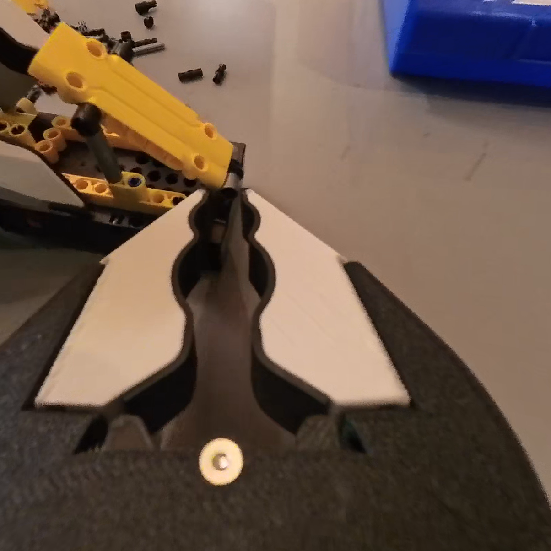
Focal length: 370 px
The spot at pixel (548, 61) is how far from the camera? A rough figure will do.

21 cm

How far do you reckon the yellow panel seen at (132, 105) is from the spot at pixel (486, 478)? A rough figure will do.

13 cm

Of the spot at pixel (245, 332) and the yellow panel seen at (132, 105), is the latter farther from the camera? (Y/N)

N

